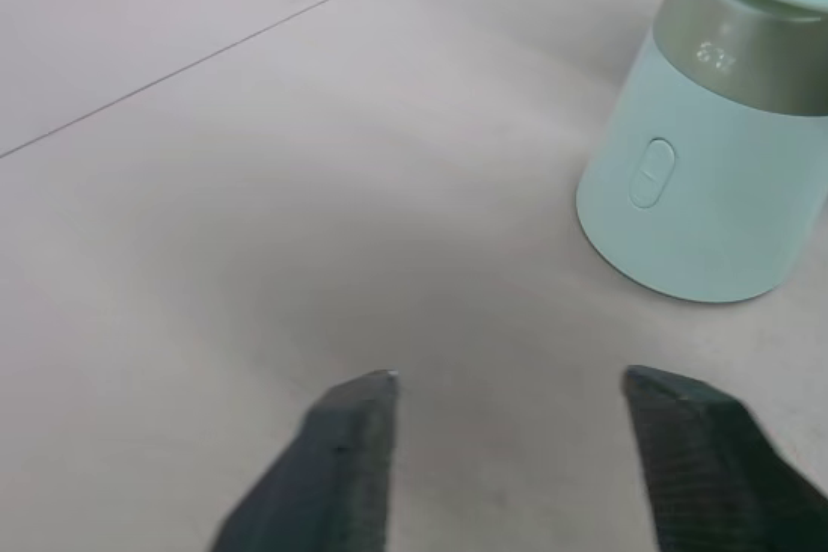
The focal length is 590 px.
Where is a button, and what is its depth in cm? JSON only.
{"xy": [658, 169], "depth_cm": 16.7}
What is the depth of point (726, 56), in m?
0.14
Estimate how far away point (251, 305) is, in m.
0.17
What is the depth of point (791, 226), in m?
0.17
